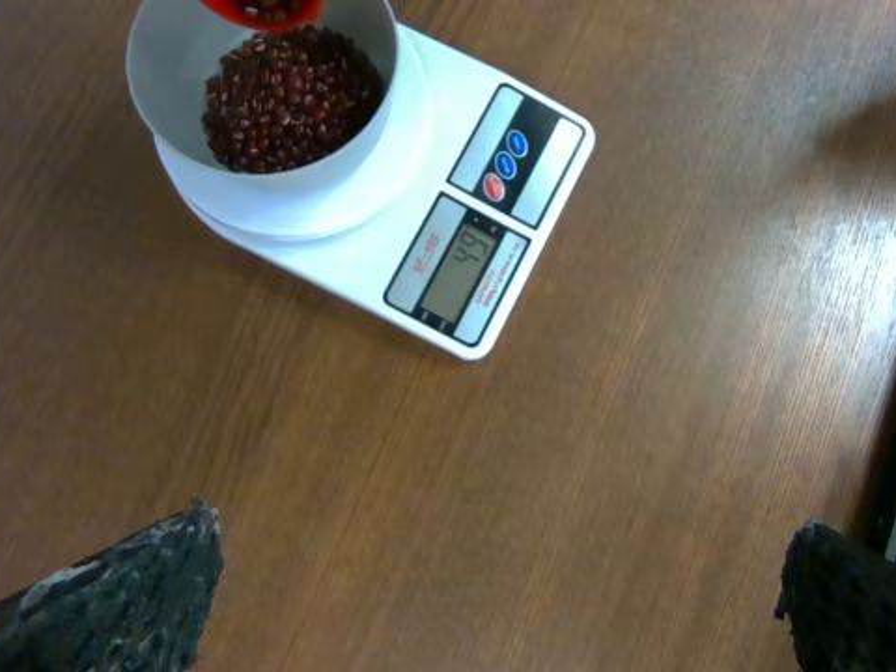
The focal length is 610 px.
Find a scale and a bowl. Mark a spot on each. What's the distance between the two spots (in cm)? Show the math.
Scale: pixel (456, 195), depth ≈ 32.8 cm
Bowl: pixel (182, 38), depth ≈ 28.9 cm
Gap in the image plane ≈ 14.5 cm
Depth gap = 32.8 − 28.9 = 3.9 cm
Straight-line distance = √(gap in the image plane² + depth gap²) = √(14.5² + 3.9²) = 15.0 cm
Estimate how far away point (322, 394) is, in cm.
32.8
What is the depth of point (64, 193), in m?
0.343
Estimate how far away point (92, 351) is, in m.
0.328
